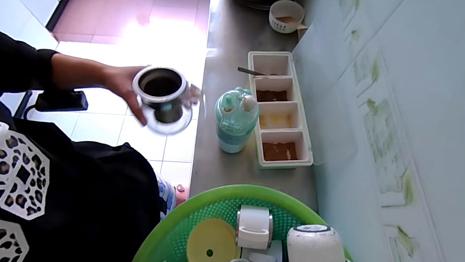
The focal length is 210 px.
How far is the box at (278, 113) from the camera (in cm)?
55.2
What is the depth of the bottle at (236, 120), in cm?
44.4
